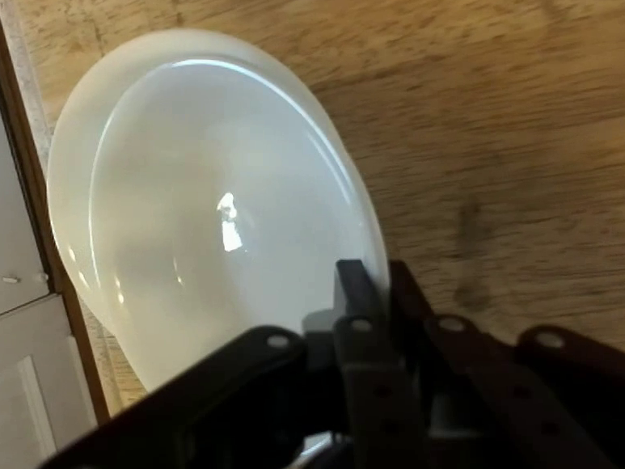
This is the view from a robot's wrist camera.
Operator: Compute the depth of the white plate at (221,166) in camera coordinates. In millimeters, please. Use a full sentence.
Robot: Relative to the camera, the white plate at (221,166) sits at a depth of 225 millimeters.
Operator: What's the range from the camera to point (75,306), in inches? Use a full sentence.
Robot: Seen from the camera, point (75,306) lies at a depth of 59.9 inches.
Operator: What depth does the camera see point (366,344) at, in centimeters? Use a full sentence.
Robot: Relative to the camera, point (366,344) sits at a depth of 12.1 centimeters.
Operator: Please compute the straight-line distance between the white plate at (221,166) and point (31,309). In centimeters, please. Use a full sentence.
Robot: The white plate at (221,166) and point (31,309) are 137.6 centimeters apart.
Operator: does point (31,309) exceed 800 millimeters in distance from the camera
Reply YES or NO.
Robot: YES.
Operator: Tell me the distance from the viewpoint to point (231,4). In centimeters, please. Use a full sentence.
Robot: From where the picture was taken, point (231,4) is about 23.7 centimeters away.
